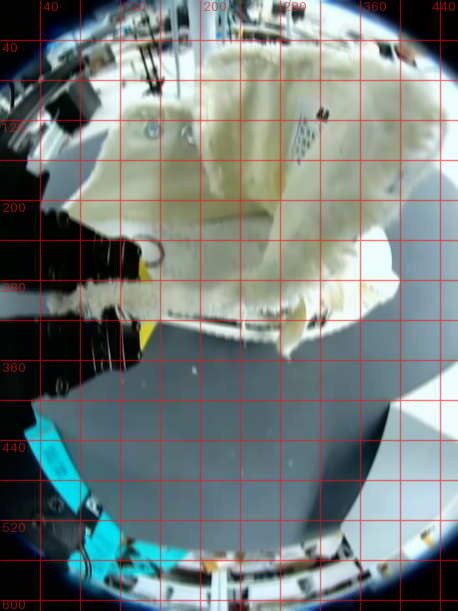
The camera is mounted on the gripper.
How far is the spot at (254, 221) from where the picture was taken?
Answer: approximately 13.6 cm
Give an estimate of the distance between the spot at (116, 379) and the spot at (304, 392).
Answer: approximately 15.6 cm
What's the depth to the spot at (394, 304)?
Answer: approximately 14.9 cm
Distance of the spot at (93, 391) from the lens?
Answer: approximately 14.1 cm
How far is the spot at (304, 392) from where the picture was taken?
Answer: approximately 14.5 cm
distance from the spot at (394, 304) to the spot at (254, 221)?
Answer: approximately 15.3 cm
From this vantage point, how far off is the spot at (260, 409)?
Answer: approximately 14.4 cm
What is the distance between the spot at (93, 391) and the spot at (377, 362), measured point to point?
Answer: approximately 26.4 cm
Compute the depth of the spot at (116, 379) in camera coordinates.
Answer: approximately 14.2 cm
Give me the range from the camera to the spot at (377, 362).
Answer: approximately 14.7 cm
